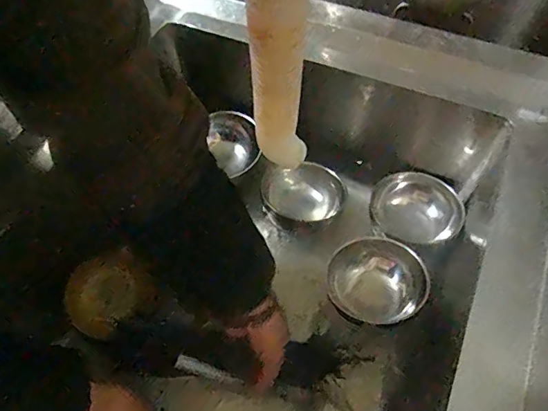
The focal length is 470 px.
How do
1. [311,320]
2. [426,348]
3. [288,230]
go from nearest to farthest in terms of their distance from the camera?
[426,348] < [311,320] < [288,230]

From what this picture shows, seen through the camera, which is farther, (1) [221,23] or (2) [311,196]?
(2) [311,196]

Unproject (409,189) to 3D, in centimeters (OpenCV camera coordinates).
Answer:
(17.9, -2.1, 62.8)

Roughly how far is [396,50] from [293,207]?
0.233 m

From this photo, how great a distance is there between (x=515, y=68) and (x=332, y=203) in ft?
0.867

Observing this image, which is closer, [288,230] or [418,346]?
[418,346]

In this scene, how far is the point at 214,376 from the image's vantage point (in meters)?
0.524

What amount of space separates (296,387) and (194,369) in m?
0.118

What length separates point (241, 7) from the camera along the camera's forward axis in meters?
0.573

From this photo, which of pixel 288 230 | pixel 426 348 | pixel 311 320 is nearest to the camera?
pixel 426 348

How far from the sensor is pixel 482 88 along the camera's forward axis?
517mm

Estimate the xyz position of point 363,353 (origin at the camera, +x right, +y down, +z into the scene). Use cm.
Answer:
(10.1, 16.7, 53.4)

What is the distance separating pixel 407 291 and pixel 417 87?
0.751 ft

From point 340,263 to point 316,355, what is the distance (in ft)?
0.363

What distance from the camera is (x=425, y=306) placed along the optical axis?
52.2 centimetres

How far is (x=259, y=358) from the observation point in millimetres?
516

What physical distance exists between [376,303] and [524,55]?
0.319m

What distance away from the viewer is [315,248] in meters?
0.616

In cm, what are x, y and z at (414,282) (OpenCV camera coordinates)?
(15.8, 8.7, 53.5)

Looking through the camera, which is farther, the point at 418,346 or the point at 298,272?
the point at 298,272

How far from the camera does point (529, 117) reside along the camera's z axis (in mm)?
502

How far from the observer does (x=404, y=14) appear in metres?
0.564

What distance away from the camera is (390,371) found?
0.517m
